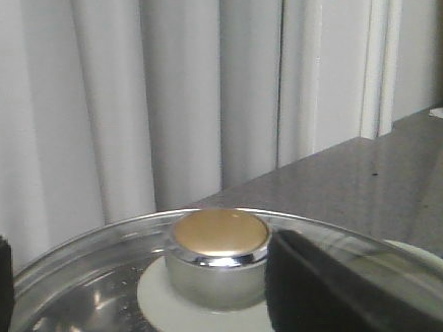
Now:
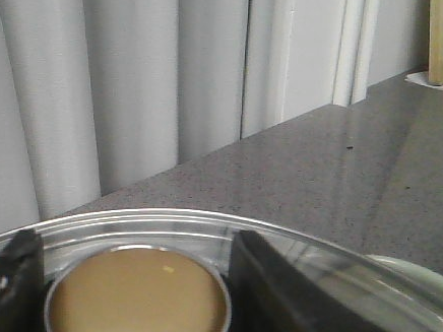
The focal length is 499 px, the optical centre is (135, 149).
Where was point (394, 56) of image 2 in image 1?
[418, 93]
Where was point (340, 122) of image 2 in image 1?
[367, 152]
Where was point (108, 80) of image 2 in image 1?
[161, 118]
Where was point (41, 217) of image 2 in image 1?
[107, 234]
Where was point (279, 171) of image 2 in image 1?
[312, 194]
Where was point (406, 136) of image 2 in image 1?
[428, 164]
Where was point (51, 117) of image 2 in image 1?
[117, 149]
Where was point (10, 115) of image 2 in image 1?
[87, 147]
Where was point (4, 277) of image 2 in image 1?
on the gripper
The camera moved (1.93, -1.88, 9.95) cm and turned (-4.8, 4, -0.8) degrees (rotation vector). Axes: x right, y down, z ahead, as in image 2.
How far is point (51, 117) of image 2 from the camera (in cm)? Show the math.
In image 1: (117, 149)
Lens distortion: small
Without the rotation = (117, 149) rotated by (4.8, -4, 0.8) degrees = (82, 106)
Disparity in x = 82 - 51 = 31 px
Pixels from centre = 82 - 135 = -53 px
Depth = (focal length · move right - pixels from centre · move ahead) / disparity = (499 · 1.93 - (-53) · 9.95) / 31 = (963.07 - (-527.35)) / 31 = 1490.42 / 31 = 48.1 cm
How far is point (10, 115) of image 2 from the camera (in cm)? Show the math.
In image 1: (87, 147)
Lens distortion: small
Without the rotation = (87, 147) rotated by (4.8, -4, 0.8) degrees = (52, 104)
Disparity in x = 52 - 10 = 42 px
Pixels from centre = 52 - 135 = -83 px
Depth = (focal length · move right - pixels from centre · move ahead) / disparity = (499 · 1.93 - (-83) · 9.95) / 42 = (963.07 - (-825.85)) / 42 = 1788.92 / 42 = 42.6 cm
